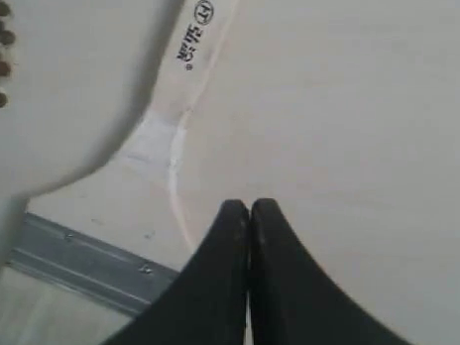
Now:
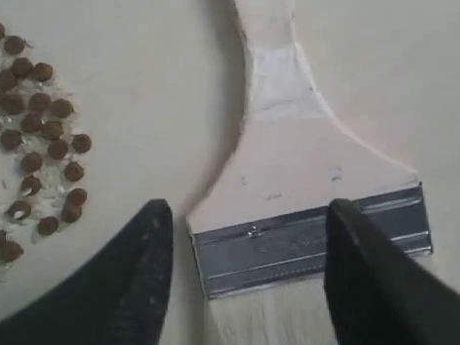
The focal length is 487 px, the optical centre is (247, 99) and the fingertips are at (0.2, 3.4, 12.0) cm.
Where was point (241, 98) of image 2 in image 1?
[124, 141]
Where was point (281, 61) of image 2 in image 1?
[161, 133]
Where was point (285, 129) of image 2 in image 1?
[134, 180]
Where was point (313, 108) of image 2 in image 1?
[163, 179]
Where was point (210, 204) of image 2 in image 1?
[50, 199]
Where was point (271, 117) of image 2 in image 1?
[130, 165]
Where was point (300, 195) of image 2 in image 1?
[115, 232]
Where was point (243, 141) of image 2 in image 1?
[101, 170]
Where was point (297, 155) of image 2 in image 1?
[132, 203]
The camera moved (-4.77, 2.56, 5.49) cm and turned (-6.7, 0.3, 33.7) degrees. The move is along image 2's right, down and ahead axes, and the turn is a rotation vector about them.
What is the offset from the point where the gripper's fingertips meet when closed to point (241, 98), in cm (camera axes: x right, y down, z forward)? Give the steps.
Same point in image 1: (124, 141)
Lens distortion: small
Corrected for the turn = (124, 141) rotated by (6.7, -0.3, -33.7) degrees = (150, 148)
Shift in x = 150 - 241 = -91 px
Pixels from centre = 150 - 247 = -97 px
Depth = (focal length × move right - pixels from centre × move ahead) / shift = (487 × (-4.77) - (-97) × 5.49) / (-91) = (-2322.99 - (-532.53)) / (-91) = -1790.46 / (-91) = 19.7 cm
Right of the camera = (x - centre x) × depth / focal length = (241 - 247) × 19.7 / 487 = -0.2 cm
Down from the camera = (y - centre y) × depth / focal length = (98 - 99) × 19.7 / 487 = 0.0 cm
From the fingertips = (right, down, depth) - fingertips = (-0.2, 0.0, 19.7) - (0.2, 3.4, 12.0) = (-0.4, -3.4, 7.7) cm
Would the fingertips close on that exact spot? no
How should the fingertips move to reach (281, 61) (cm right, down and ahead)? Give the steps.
Same point in image 1: (161, 133)
Lens distortion: small
Corrected for the turn = (161, 133) rotated by (6.7, -0.3, -33.7) degrees = (176, 122)
Shift in x = 176 - 281 = -105 px
Pixels from centre = 176 - 247 = -71 px
Depth = (focal length × move right - pixels from centre × move ahead) / shift = (487 × (-4.77) - (-71) × 5.49) / (-105) = (-2322.99 - (-389.79)) / (-105) = -1933.2 / (-105) = 18.4 cm
Right of the camera = (x - centre x) × depth / focal length = (281 - 247) × 18.4 / 487 = 1.3 cm
Down from the camera = (y - centre y) × depth / focal length = (61 - 99) × 18.4 / 487 = -1.4 cm
From the fingertips = (right, down, depth) - fingertips = (1.3, -1.4, 18.4) - (0.2, 3.4, 12.0) = (1.1, -4.8, 6.4) cm
Would the fingertips close on that exact spot? no
